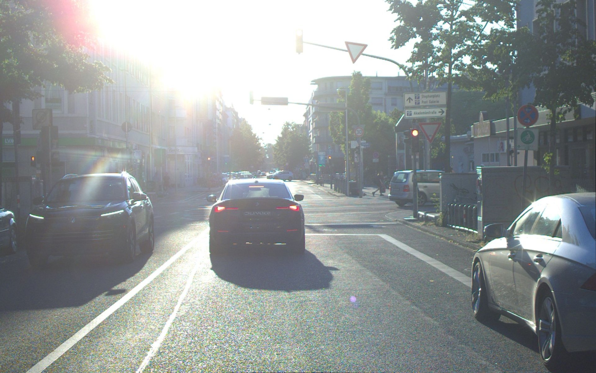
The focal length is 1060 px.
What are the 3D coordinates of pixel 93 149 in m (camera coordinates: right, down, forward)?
(-11.03, -1.80, 57.94)

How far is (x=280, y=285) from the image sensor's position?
1477 centimetres

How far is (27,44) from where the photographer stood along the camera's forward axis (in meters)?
25.4

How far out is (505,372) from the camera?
8418mm

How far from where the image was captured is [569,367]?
319 inches

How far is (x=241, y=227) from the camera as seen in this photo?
19842 mm

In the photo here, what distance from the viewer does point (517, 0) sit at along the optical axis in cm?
3217

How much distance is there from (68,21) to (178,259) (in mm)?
8219

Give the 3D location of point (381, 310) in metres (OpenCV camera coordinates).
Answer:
(0.97, 1.45, 12.17)

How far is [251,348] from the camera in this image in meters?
9.30

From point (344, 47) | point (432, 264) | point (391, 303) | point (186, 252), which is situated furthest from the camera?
point (344, 47)

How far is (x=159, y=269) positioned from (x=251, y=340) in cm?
803

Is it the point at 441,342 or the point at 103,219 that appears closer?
the point at 441,342

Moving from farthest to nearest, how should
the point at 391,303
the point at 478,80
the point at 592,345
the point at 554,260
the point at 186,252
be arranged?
the point at 478,80, the point at 186,252, the point at 391,303, the point at 554,260, the point at 592,345

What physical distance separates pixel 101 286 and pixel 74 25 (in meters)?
11.8

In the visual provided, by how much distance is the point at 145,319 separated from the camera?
36.5 ft

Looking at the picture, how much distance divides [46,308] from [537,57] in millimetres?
11756

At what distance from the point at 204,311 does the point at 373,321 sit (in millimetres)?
1919

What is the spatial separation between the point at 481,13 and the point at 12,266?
1617 cm

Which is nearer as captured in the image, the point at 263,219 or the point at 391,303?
the point at 391,303

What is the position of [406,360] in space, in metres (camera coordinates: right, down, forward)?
(0.91, 1.45, 8.75)

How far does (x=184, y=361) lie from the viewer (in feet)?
28.1

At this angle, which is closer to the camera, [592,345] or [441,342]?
[592,345]
